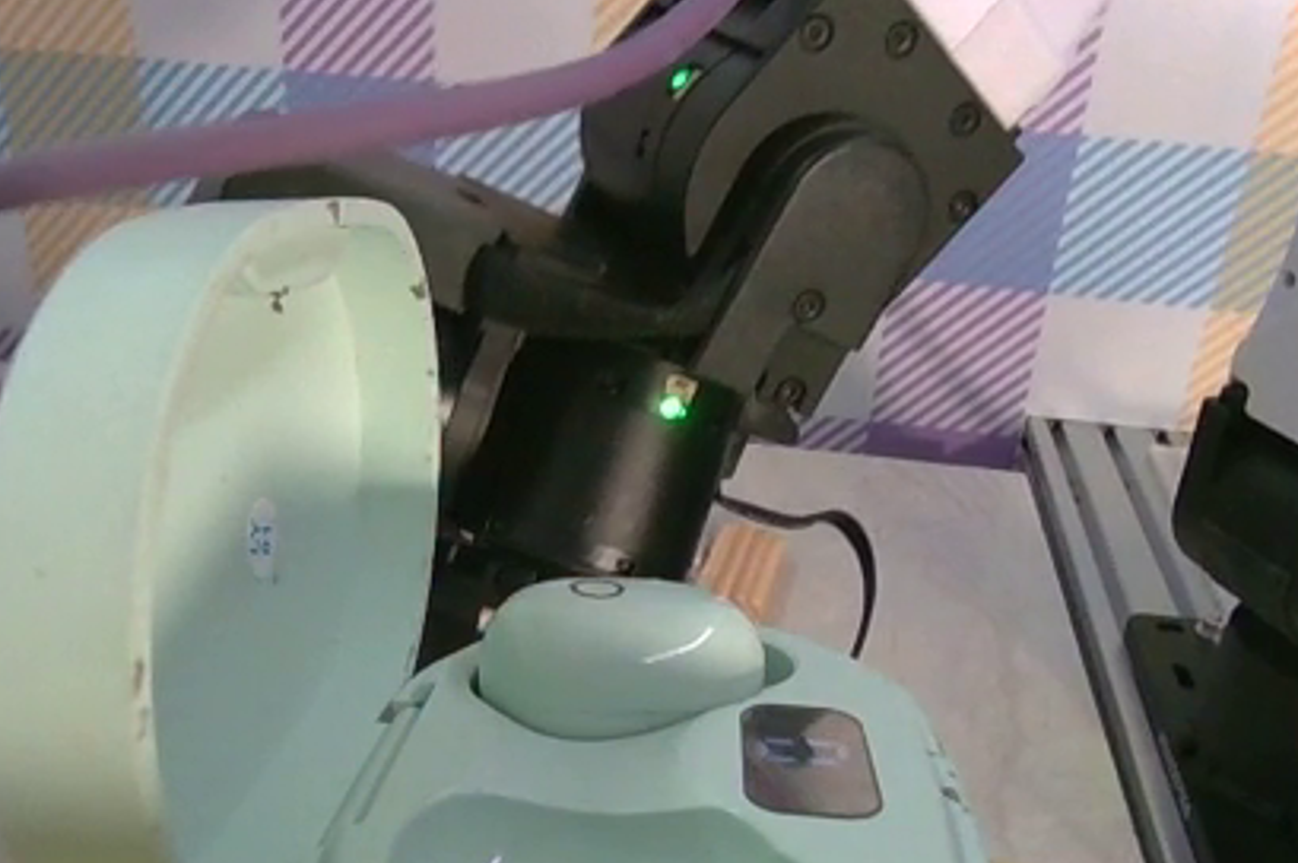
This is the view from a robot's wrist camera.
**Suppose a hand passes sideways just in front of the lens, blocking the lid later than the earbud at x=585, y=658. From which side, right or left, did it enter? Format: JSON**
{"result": "right"}

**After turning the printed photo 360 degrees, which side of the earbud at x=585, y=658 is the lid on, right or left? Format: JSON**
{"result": "left"}

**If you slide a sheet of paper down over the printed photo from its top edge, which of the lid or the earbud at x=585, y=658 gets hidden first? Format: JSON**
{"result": "the lid"}

